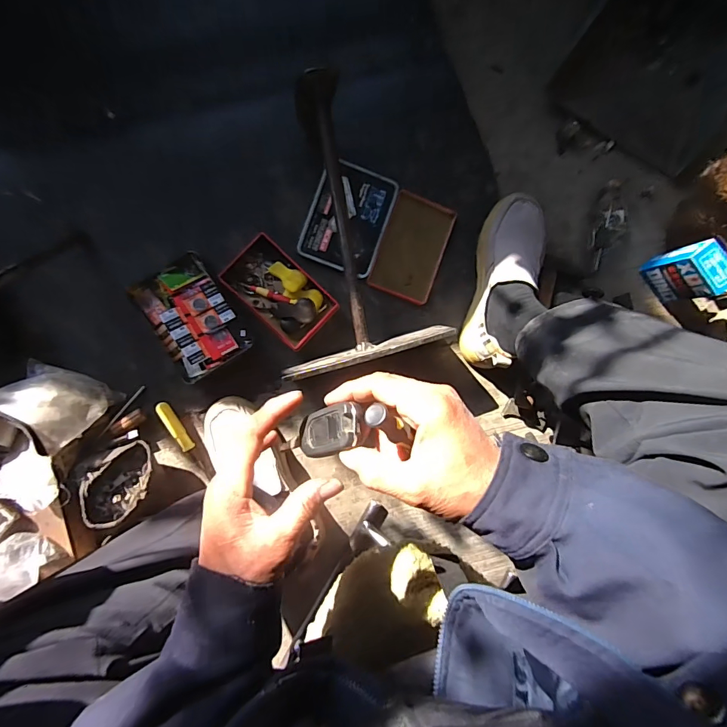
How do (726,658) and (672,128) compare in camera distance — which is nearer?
(726,658)

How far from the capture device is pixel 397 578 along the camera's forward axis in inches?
17.20

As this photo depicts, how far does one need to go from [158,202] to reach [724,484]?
2.355 feet

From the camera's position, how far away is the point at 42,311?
59.0 cm

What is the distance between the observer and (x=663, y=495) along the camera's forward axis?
270mm

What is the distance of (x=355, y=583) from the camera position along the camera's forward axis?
44.6cm

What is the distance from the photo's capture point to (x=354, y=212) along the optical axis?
0.650 m

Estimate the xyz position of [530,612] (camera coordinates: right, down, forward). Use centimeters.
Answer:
(9.4, 14.0, 23.9)

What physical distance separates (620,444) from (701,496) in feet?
0.343

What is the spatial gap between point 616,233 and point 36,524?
963 millimetres

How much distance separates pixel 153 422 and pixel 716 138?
97.8 centimetres

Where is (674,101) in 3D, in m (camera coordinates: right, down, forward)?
(0.511, -0.432, 0.698)

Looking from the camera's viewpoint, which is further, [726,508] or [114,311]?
[114,311]

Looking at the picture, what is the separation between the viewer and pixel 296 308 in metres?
0.617

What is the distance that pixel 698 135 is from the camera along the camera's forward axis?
0.690 m

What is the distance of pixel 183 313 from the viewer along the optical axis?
0.593m

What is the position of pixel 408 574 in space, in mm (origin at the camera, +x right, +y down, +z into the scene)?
(47, 218, 439)

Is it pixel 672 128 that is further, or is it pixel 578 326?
pixel 672 128

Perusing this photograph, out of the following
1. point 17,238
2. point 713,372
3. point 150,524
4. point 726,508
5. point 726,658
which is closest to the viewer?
point 726,658

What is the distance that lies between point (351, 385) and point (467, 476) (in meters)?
0.103

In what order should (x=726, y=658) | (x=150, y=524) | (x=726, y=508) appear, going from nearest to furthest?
(x=726, y=658)
(x=726, y=508)
(x=150, y=524)

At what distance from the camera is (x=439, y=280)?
68.0 cm

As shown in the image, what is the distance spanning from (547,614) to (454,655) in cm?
13.0
